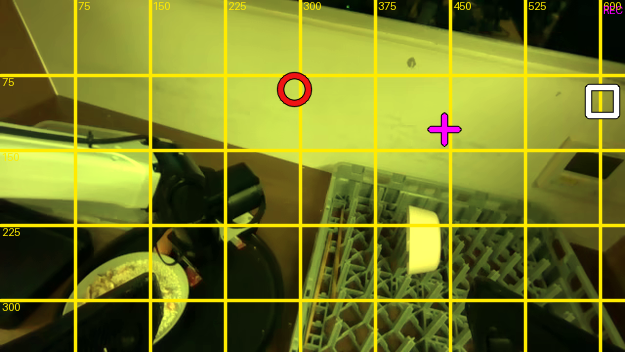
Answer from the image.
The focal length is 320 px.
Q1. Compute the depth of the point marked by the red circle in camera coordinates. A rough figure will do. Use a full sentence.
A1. The camera sees the point marked by the red circle at a depth of 755 mm.

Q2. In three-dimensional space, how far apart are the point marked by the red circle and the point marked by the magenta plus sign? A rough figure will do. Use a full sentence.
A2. The distance of the point marked by the red circle from the point marked by the magenta plus sign is about 355 mm.

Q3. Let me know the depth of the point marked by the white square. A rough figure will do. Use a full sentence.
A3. The scene depth at the point marked by the white square is 577 mm.

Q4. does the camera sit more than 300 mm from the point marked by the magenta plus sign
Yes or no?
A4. yes

